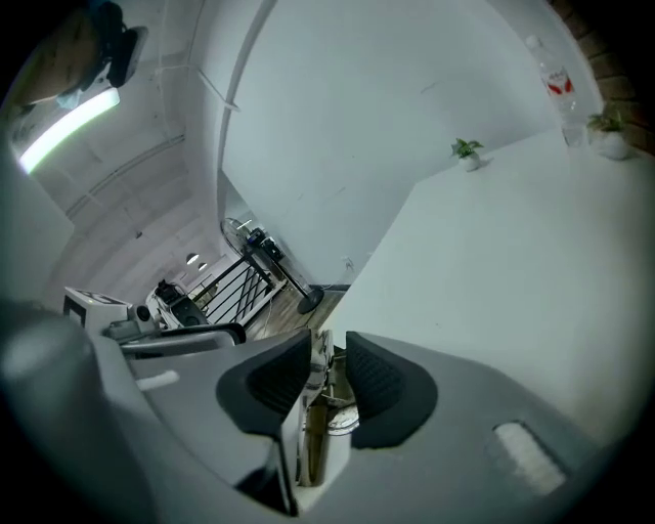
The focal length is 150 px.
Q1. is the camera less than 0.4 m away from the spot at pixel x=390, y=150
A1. no

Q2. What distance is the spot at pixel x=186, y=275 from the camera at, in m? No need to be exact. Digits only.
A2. 4.4

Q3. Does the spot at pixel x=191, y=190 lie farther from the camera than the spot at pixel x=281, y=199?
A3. yes

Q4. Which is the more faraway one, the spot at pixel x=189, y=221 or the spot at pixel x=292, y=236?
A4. spot at pixel x=189, y=221

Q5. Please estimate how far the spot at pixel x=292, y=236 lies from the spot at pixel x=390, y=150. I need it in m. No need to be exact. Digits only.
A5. 1.2

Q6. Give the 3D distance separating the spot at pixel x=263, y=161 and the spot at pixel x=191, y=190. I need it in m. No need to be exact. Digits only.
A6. 3.6

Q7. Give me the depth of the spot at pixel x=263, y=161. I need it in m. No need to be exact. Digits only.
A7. 1.1

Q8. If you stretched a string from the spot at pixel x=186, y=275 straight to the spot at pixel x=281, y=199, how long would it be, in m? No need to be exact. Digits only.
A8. 5.7

